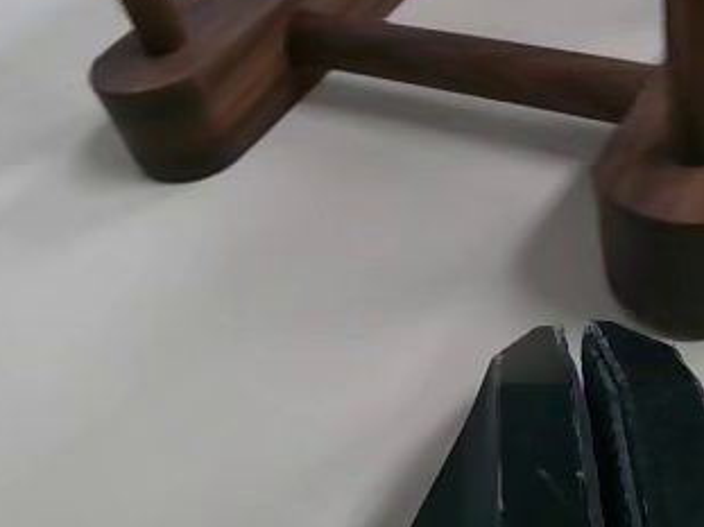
the spot at pixel [426, 82] camera depth ... 14.6 centimeters
the spot at pixel [347, 442] depth ... 10.8 centimeters
the spot at pixel [641, 310] z distance from camera ... 10.7 centimeters
deeper object, the spot at pixel [501, 510] vs the spot at pixel [220, 236] ... the spot at pixel [220, 236]
closest between the spot at pixel [438, 521] and the spot at pixel [406, 320] ... the spot at pixel [438, 521]
d(the spot at pixel [501, 510], the spot at pixel [641, 310]) ... 5.1 centimeters
